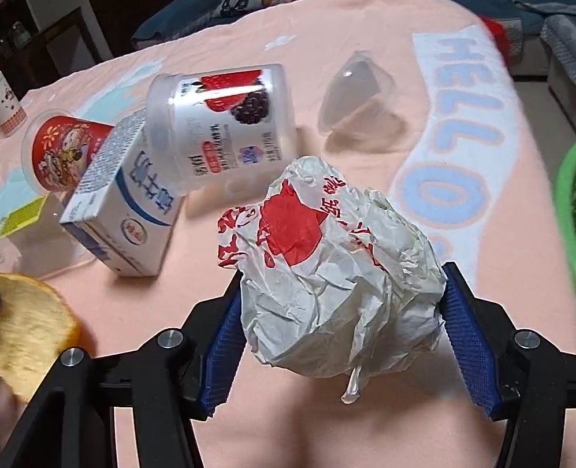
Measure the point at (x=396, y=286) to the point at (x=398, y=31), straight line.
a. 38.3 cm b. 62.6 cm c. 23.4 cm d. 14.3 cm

a.

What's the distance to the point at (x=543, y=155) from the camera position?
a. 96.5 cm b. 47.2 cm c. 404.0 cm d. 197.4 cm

a.

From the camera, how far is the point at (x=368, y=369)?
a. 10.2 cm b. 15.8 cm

a.

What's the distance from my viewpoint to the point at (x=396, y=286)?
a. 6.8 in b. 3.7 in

b.

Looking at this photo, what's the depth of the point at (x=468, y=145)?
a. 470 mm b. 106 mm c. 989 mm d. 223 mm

d.

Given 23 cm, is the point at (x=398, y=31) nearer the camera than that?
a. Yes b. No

b.

